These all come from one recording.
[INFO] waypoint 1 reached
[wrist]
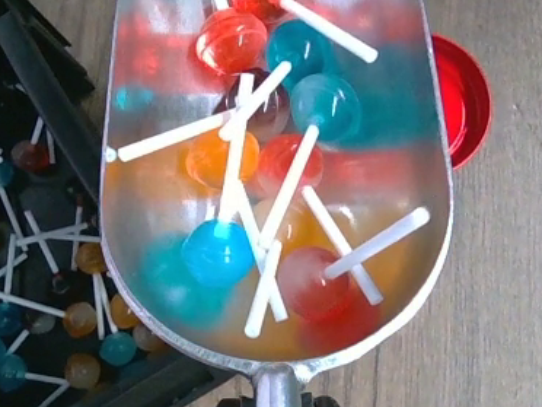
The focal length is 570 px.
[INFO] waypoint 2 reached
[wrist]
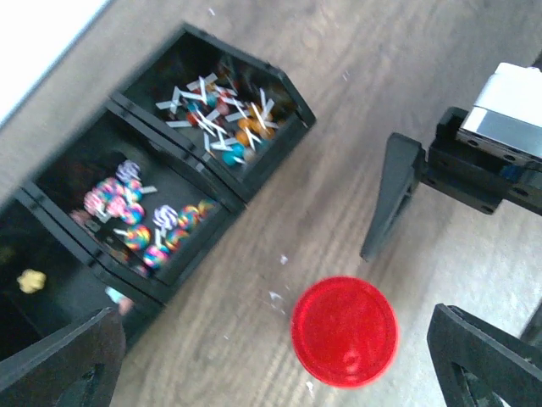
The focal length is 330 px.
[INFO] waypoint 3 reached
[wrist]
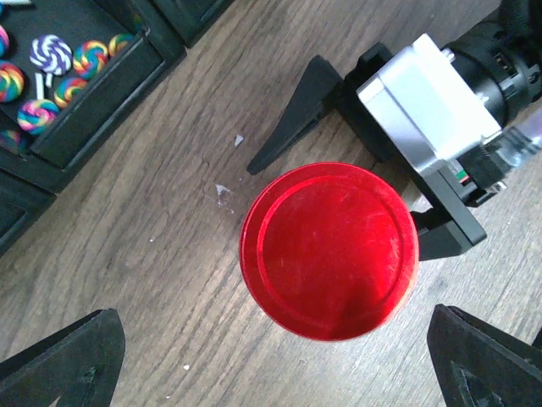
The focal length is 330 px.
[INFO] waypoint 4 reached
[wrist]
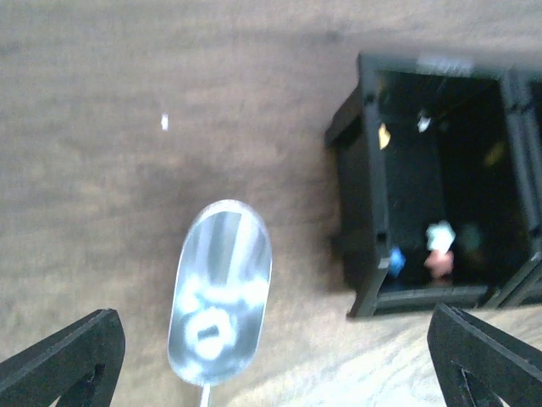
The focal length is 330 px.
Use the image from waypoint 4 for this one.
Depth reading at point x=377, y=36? 32.2 centimeters
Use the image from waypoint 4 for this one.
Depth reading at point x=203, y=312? 20.4 centimeters
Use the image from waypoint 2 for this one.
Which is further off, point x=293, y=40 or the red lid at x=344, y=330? Point x=293, y=40
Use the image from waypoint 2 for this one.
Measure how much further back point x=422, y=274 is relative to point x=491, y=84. 18.9 centimeters
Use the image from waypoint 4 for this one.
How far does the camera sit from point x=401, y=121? 30.6 centimeters
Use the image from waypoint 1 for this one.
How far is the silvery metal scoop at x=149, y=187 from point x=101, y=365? 16.0 centimeters
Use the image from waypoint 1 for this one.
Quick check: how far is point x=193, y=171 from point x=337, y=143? 2.9 centimeters
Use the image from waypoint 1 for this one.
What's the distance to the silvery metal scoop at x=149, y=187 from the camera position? 10.5 centimeters
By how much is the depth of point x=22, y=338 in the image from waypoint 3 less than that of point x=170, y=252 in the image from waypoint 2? 12.3 centimeters
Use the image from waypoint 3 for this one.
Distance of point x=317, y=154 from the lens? 24.1 centimeters
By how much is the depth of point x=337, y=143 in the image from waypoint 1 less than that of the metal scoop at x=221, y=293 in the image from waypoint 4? 9.2 centimeters
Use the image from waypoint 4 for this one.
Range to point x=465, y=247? 27.5 centimeters
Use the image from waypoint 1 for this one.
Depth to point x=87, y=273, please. 24.8 centimeters
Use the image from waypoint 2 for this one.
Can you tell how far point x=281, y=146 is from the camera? 33.4 centimeters
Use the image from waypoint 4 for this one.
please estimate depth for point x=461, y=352 7.9 centimeters
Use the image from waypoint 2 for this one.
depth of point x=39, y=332 33.7 centimeters
